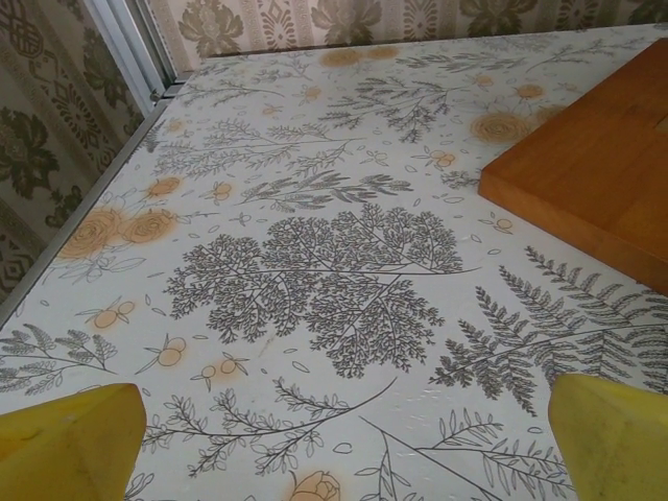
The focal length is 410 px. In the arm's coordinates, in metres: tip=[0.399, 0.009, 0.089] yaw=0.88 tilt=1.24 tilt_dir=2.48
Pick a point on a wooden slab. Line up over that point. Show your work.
Wooden slab: at (586, 177)
Going straight down, the gripper lands at: (367, 487)
Offset right in the image ≈ 0.124 m
Offset up in the image ≈ 0.134 m
Image right, in the arm's axes = (cos(yaw), sin(yaw)) = (cos(0.88), sin(0.88)) = (0.637, 0.771)
Image up, in the arm's axes = (-sin(yaw), cos(yaw)) = (-0.771, 0.637)
Move = offset right · image right + offset up · image up = 0.124 · (0.637, 0.771) + 0.134 · (-0.771, 0.637) = (-0.024, 0.181) m
Goal = tip + move = (0.399, 0.009) + (-0.024, 0.181) = (0.375, 0.190) m
Distance to move = √((-0.024)² + 0.181²) = 0.183 m
Already lined up (within 0.02 m)? 0.183 ≥ 0.02, so no
